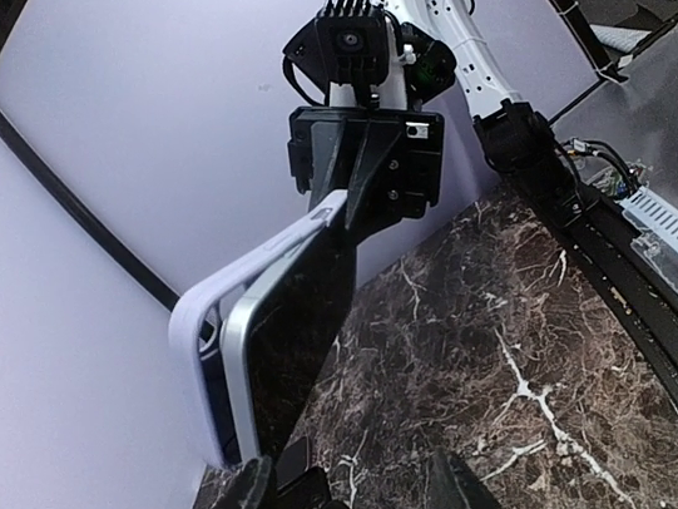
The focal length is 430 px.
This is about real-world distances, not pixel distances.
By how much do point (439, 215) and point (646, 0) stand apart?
11.327 ft

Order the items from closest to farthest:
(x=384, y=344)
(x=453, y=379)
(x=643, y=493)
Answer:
(x=643, y=493) → (x=453, y=379) → (x=384, y=344)

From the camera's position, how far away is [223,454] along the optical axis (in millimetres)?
130

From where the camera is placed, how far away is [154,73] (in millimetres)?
721

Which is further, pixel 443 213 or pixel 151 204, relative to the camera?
pixel 151 204

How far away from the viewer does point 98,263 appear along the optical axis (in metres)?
0.85

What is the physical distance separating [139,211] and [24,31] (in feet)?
1.64

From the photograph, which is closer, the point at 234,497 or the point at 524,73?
the point at 234,497

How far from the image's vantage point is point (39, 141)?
80.0 cm

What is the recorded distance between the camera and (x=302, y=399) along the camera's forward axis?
0.17m

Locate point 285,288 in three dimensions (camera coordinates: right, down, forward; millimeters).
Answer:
(-19, 12, 150)

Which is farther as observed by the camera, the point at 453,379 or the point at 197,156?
the point at 197,156

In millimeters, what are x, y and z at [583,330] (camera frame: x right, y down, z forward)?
(235, 74, 365)

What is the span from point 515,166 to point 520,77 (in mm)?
288

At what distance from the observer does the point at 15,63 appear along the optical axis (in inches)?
27.94

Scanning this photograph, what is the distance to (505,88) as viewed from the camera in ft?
1.54

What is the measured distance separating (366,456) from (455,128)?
562 millimetres

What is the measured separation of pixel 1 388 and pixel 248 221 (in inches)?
22.37

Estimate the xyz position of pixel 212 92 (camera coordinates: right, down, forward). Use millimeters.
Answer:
(-235, -299, 735)

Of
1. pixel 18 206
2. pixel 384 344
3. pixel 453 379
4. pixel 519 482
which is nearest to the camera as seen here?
pixel 519 482

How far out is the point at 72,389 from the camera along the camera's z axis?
0.63m

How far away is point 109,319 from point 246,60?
0.57 metres

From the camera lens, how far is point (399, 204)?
0.878 ft
